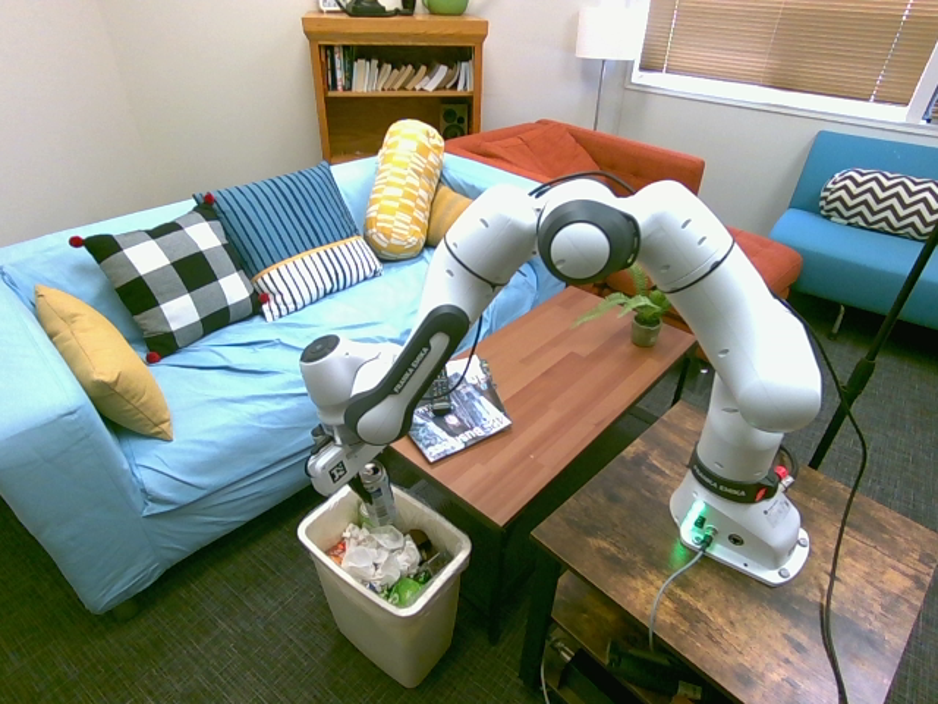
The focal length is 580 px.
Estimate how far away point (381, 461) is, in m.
1.079
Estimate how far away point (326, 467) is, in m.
0.961
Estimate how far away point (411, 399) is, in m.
0.830
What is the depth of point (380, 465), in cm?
107.9
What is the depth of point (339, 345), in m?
0.900
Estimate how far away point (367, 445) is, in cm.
102.7
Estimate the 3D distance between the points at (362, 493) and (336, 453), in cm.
12.7
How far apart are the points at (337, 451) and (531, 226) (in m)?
0.499
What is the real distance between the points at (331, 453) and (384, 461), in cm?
14.2
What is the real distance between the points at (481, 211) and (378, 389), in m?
0.284
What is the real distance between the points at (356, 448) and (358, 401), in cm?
20.4
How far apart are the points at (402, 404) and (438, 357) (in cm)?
9.1
